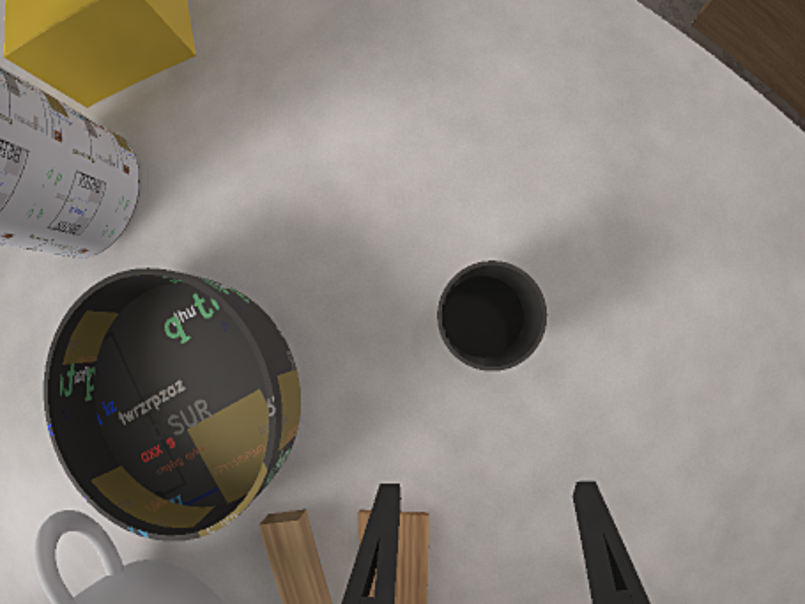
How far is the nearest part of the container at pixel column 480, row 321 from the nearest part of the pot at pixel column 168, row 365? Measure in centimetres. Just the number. 6.4
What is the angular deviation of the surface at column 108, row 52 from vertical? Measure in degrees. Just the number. 0
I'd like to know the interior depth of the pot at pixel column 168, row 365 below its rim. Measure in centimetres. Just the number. 3.6
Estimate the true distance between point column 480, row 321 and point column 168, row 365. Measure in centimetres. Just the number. 14.1
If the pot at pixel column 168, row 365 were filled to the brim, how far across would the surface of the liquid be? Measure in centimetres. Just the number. 10.5
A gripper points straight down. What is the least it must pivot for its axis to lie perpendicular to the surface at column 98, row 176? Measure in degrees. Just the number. 90
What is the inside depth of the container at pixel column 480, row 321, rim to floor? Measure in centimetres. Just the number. 4.2
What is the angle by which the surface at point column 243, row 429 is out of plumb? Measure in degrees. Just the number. 90
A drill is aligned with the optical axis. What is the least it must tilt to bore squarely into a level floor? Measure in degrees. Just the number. 4
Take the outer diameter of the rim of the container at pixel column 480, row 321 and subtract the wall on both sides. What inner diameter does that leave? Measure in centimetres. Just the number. 3.5
